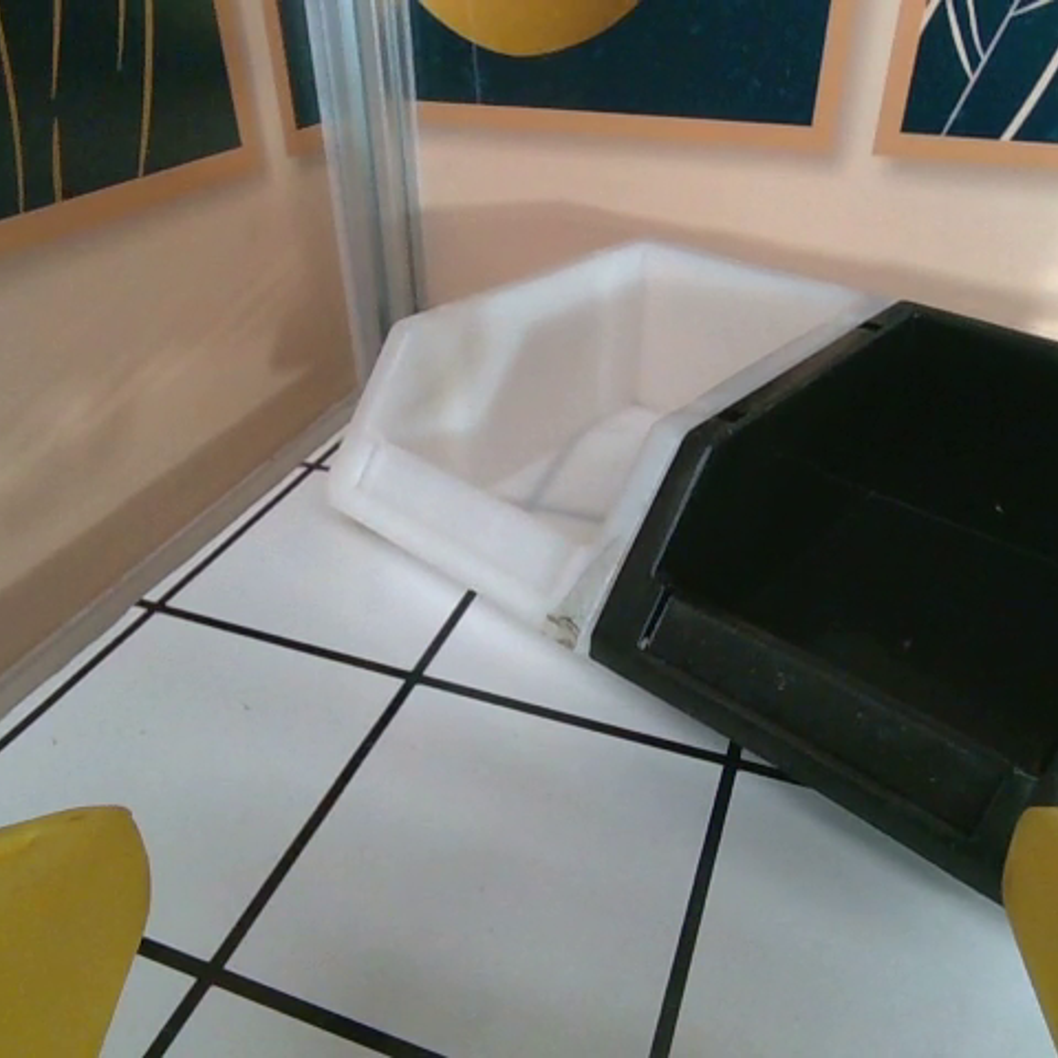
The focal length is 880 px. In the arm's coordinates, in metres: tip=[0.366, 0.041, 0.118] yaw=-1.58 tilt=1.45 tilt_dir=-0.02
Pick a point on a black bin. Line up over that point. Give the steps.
Black bin: pixel (913, 571)
Spot straight below the gripper: below the picture
Gap right in the picture ≈ 0.128 m
Gap up in the picture ≈ 0.196 m
Picture right, in the arm's axes = (cos(yaw), sin(yaw)) = (cos(-1.58), sin(-1.58)) = (-0.009, -1.000)
Picture up, in the arm's axes = (-sin(yaw), cos(yaw)) = (1.000, -0.009)
Move = gap right × picture right + gap up × picture up = 0.128 × (-0.009, -1.000) + 0.196 × (1.000, -0.009) = (0.195, -0.130) m
Target = tip + move = (0.366, 0.041) + (0.195, -0.130) = (0.561, -0.089) m
Distance to move = √(0.195² + (-0.130)²) = 0.234 m
Lined up before moving (within 0.02 m)? 0.234 ≥ 0.02, so no
